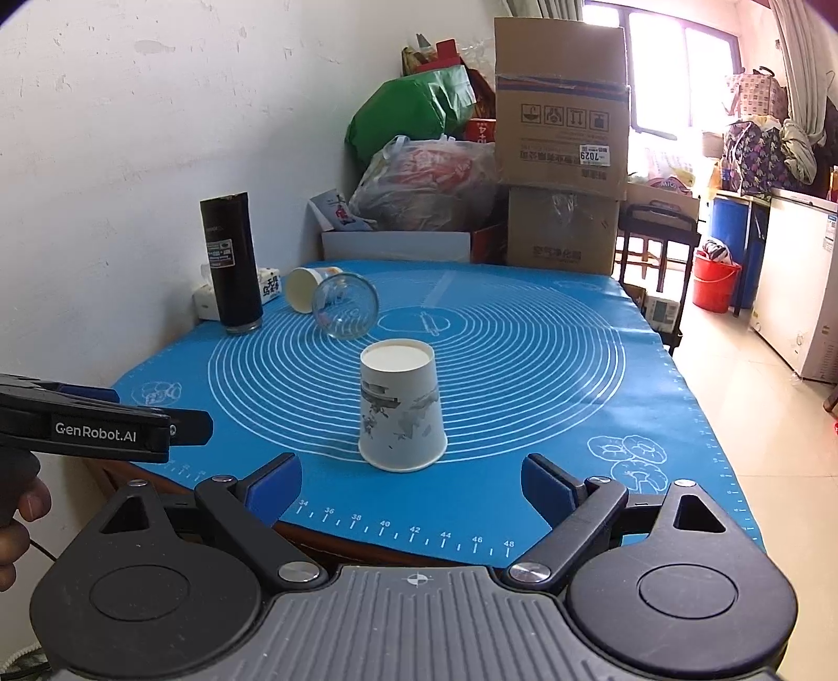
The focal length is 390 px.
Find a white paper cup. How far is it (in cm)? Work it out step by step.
Pixel: (400, 410)
Edges: (387, 339), (406, 472)
Size in pixels = √((406 − 387)² + (472 − 339)²) = 134 px
Actual size ≈ 9.6 cm
Distance from the camera = focal length × actual size / size in pixels = 390 × 9.6 / 134 = 27.9 cm
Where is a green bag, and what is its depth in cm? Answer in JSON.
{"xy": [414, 118], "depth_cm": 82.6}
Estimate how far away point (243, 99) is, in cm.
55.2
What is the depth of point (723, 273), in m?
1.717
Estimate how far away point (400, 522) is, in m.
0.234
